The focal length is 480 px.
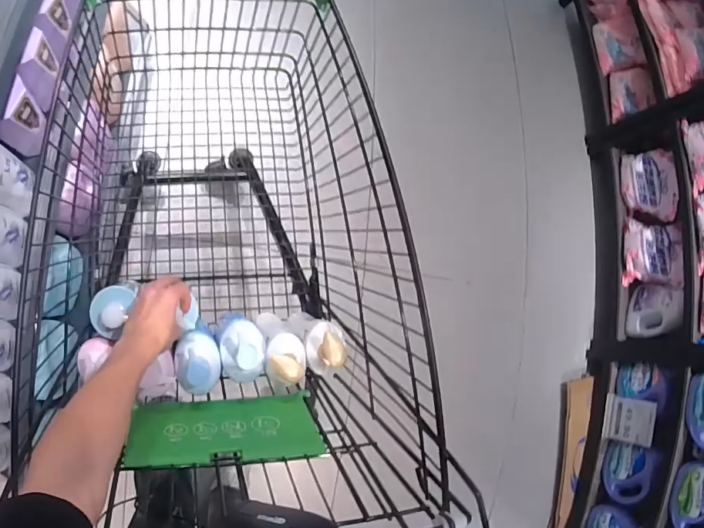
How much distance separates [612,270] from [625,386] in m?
0.413

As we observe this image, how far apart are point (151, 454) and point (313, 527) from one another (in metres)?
0.276

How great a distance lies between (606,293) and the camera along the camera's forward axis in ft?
5.281

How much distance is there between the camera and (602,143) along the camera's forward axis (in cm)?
165.0

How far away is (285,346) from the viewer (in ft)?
2.226

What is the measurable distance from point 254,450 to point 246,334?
0.160 metres

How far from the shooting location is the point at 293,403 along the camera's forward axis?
2.230 feet

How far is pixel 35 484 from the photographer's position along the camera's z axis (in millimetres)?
248

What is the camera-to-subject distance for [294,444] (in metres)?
0.567

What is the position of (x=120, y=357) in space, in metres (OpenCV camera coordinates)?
(-0.241, 0.097, 0.446)

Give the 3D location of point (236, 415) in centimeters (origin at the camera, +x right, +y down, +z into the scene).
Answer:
(-15.8, 21.2, 62.3)

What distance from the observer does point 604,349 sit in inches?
61.84

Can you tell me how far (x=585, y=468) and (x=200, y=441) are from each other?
1.516 meters

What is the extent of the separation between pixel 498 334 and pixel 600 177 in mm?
777

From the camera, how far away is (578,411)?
1.545 m

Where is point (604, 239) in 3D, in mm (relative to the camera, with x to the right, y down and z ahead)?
(977, -119, 1628)

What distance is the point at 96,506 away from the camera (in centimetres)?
28.6
